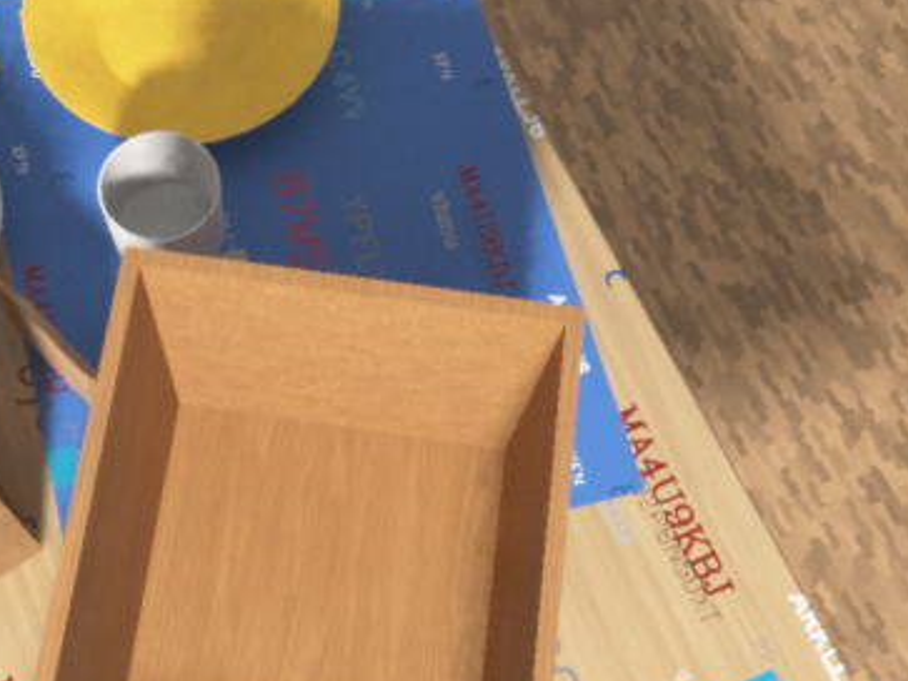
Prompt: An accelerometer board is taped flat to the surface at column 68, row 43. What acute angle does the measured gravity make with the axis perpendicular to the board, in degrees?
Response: 29

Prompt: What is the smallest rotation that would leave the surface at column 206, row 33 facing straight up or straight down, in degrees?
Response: 0

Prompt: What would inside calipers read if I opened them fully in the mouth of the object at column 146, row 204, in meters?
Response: 0.057

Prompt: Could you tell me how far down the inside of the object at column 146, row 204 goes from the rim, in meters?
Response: 0.052

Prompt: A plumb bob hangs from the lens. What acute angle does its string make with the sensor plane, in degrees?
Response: 69

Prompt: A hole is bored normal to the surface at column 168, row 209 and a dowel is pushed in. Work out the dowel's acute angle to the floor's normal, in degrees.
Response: 0

